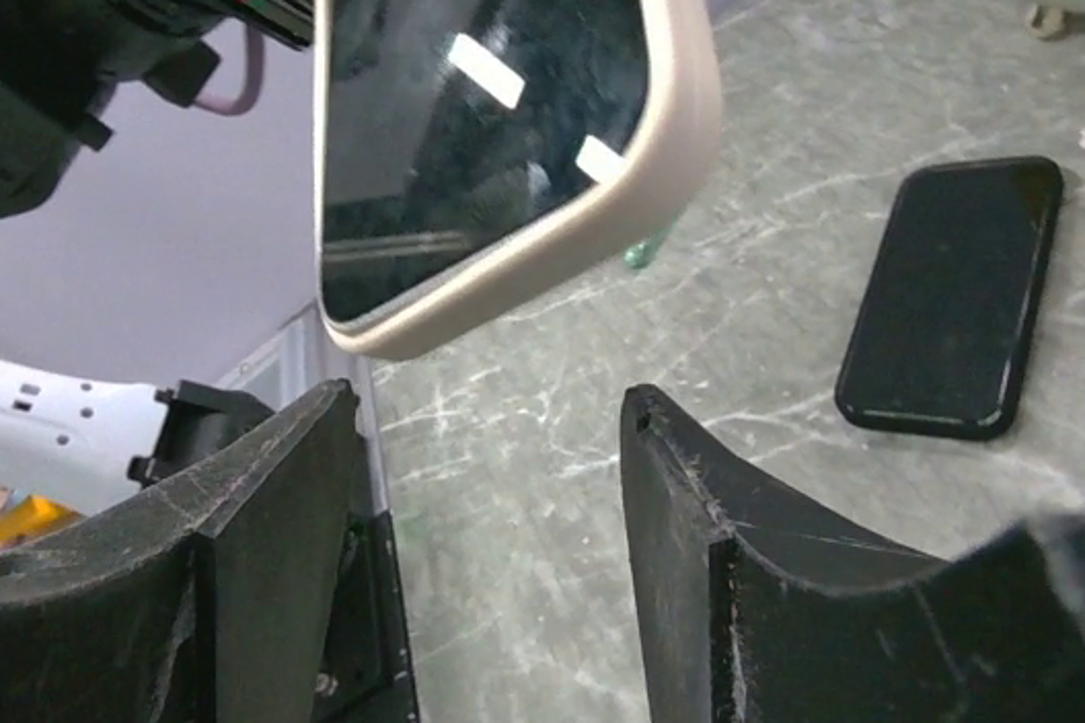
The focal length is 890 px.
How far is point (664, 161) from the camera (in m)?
0.101
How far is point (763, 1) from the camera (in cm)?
67.2
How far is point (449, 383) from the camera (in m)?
0.613
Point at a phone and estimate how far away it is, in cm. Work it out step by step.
Position in the image: (940, 344)
Edges: (871, 274), (1035, 310)
Span in the image = sqrt((1035 - 871)^2 + (310 - 274)^2) = 168 px
True span: about 7.6 cm
Depth = focal length * true span / span in the image = 890 * 7.6 / 168 = 40.3 cm
